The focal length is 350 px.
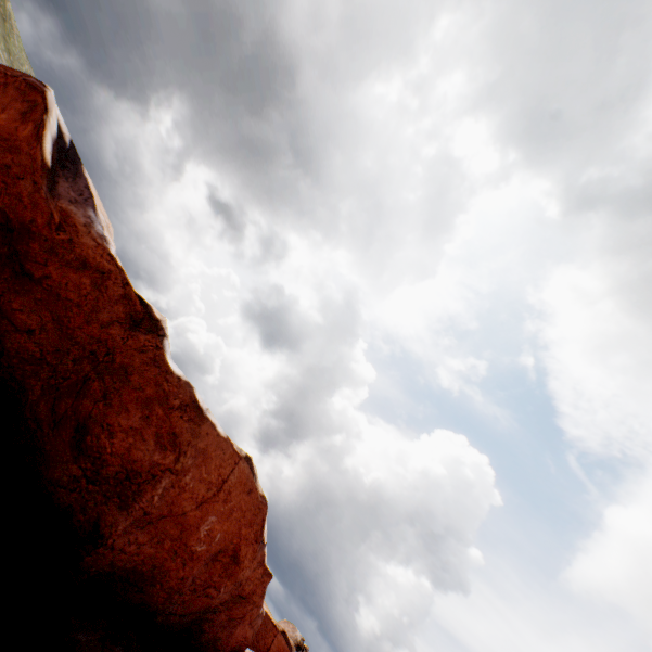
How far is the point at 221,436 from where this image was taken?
55.8 feet

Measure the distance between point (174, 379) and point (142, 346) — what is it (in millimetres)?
2023

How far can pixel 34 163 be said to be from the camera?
1363 cm

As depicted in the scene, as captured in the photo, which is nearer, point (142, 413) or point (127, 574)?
point (142, 413)

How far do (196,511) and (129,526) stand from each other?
9.80 feet

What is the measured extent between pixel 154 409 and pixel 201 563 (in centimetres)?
1027

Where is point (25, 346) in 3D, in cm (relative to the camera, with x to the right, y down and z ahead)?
(-1298, 88, 1467)

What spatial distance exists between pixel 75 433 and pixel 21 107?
1348 cm

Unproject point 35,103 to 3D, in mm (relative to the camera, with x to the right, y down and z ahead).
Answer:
(-11680, -8908, 13547)

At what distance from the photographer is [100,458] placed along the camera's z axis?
589 inches

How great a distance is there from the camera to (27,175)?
1358cm

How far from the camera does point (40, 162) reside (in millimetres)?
13854

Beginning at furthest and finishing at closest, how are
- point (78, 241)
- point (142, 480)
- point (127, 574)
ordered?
point (127, 574)
point (142, 480)
point (78, 241)

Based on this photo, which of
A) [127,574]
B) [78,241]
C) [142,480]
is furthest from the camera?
[127,574]

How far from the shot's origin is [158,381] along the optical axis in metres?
15.4

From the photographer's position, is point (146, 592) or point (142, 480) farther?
point (146, 592)

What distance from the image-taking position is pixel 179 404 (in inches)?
611

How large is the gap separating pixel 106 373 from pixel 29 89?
38.9ft

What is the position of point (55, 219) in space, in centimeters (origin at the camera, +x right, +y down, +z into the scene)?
(-1113, -437, 1396)

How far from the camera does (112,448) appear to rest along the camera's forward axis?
49.0ft

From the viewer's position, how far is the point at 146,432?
15276mm

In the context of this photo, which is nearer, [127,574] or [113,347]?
[113,347]

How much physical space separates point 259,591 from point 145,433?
1826cm
